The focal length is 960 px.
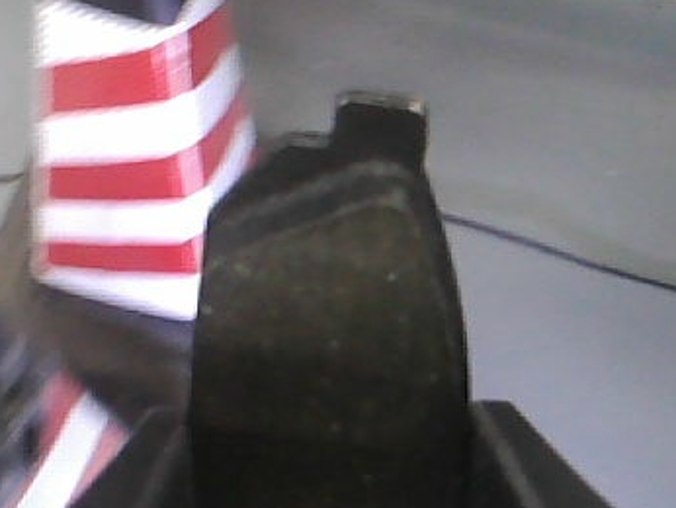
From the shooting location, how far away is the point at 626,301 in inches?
51.52

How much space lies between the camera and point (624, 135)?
1.427 meters

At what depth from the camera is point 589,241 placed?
53.66 inches

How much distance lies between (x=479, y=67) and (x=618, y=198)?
28.4 centimetres

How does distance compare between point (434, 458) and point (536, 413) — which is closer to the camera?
point (434, 458)

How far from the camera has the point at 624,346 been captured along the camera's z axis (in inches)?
48.51

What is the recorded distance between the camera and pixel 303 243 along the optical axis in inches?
4.59

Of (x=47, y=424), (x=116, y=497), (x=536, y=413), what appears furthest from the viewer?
(x=536, y=413)

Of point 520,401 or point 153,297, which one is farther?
point 520,401

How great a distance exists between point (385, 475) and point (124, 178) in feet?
2.889

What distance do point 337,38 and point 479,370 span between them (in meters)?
0.526

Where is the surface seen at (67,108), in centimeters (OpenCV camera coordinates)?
(-25.5, -13.7, 90.4)

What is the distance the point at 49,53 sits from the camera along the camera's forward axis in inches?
33.55

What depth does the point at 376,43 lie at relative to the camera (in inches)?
56.30

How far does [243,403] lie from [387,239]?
0.027 m

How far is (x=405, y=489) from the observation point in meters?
0.120

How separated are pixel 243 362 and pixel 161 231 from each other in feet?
2.935

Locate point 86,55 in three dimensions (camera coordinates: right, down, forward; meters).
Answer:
(-0.220, -0.173, 0.838)

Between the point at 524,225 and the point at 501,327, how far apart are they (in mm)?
168

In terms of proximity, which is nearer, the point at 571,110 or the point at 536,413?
the point at 536,413

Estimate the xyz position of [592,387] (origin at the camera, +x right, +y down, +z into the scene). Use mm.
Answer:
(314, 166, 1191)

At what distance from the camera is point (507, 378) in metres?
1.239

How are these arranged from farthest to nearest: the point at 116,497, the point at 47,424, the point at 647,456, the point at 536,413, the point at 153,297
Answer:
the point at 536,413
the point at 647,456
the point at 153,297
the point at 47,424
the point at 116,497
